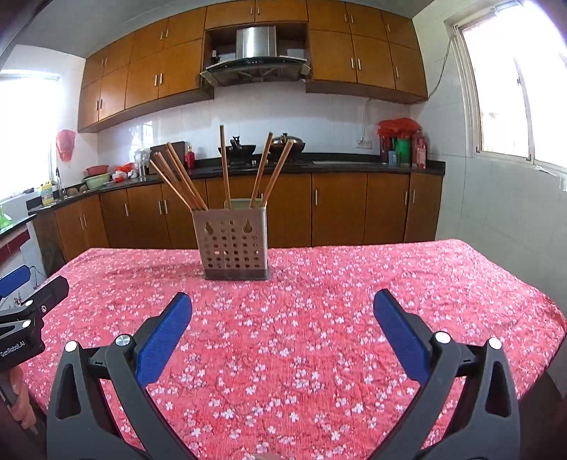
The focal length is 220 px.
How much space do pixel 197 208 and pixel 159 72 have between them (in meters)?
1.97

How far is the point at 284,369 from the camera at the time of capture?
0.725 feet

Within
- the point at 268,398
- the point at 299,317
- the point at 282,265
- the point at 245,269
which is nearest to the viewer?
the point at 268,398

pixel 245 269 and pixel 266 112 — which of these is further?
pixel 266 112

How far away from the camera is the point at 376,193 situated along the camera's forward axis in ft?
5.12

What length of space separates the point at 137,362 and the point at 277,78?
7.202ft

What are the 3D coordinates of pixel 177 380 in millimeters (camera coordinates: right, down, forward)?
(-125, 178, 191)

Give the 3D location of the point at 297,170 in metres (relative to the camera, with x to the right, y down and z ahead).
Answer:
(0.102, -0.422, 1.502)

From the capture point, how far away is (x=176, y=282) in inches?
15.74

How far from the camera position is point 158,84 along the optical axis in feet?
4.59

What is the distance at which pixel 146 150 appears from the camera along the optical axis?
1.87m

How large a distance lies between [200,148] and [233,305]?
2028 mm

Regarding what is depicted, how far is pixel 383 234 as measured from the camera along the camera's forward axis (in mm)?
1677

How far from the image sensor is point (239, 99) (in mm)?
1833

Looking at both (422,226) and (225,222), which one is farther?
(422,226)

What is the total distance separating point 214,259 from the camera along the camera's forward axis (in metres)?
0.40

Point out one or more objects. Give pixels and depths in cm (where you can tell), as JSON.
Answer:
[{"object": "red flowered cloth", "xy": [301, 340], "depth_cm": 26.7}, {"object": "beige perforated utensil holder", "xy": [235, 241], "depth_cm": 38.8}, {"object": "window", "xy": [514, 88]}]

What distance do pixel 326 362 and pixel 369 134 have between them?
2219mm
